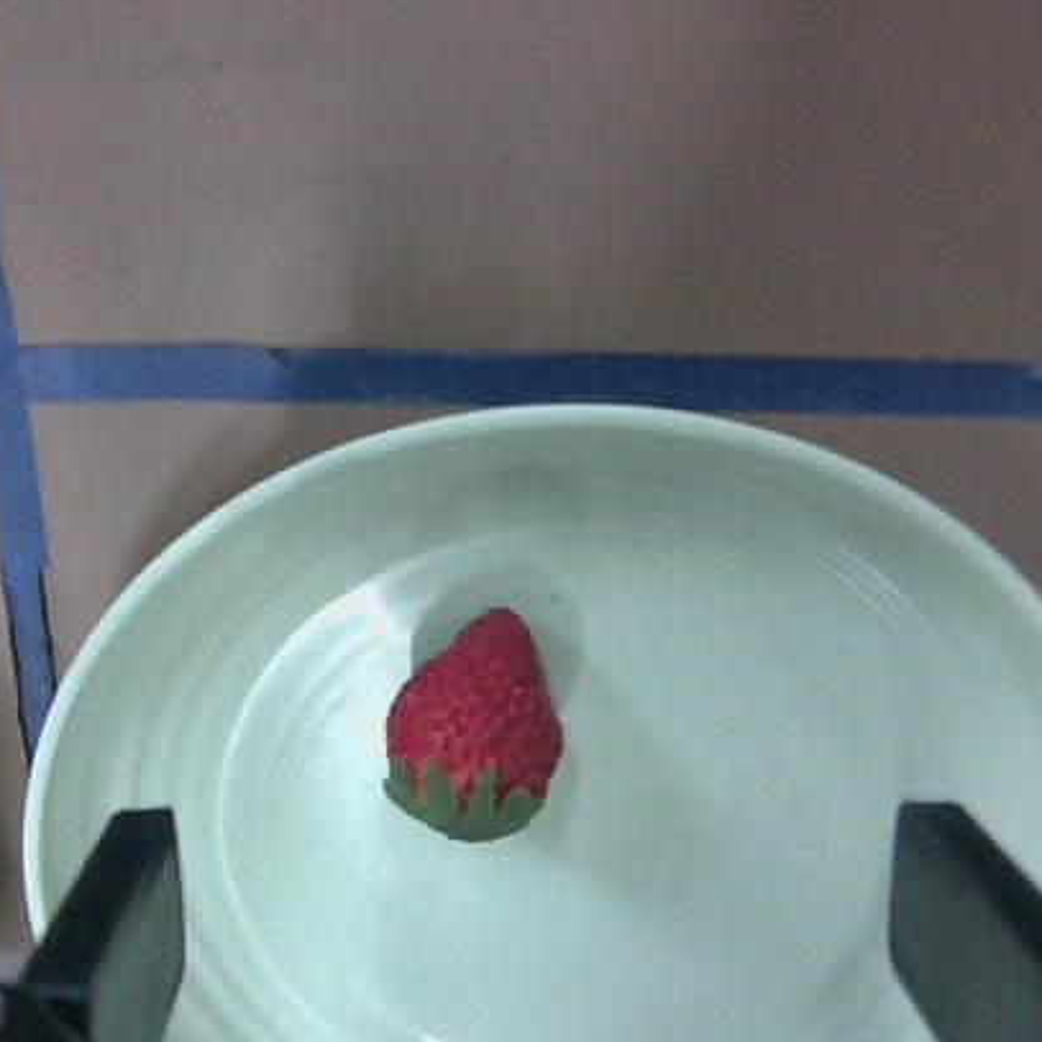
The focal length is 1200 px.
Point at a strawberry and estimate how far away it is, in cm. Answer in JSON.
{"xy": [474, 738], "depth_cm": 19.3}
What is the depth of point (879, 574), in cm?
19.3
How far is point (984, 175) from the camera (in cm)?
18.0
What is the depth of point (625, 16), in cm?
17.5
